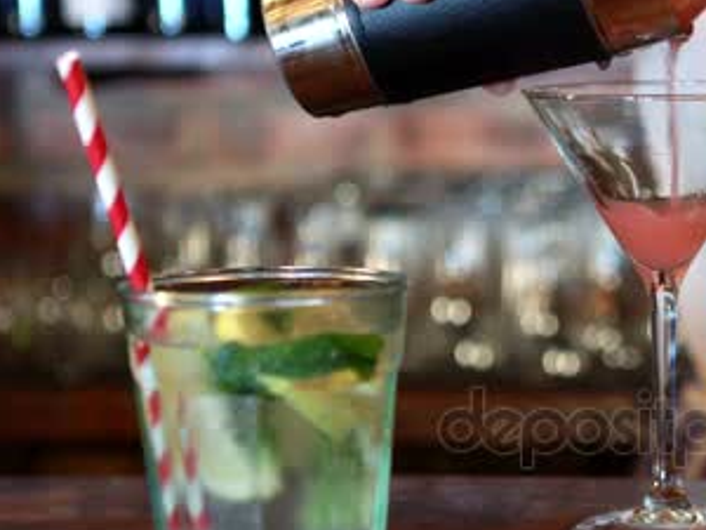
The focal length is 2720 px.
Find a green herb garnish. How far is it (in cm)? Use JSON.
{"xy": [292, 361], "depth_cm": 84.2}
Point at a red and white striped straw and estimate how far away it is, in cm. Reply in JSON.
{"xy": [147, 382], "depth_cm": 85.6}
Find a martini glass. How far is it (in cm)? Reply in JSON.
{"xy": [662, 243], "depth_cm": 107.4}
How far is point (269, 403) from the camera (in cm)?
84.3
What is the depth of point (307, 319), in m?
0.841
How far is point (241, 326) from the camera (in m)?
0.838
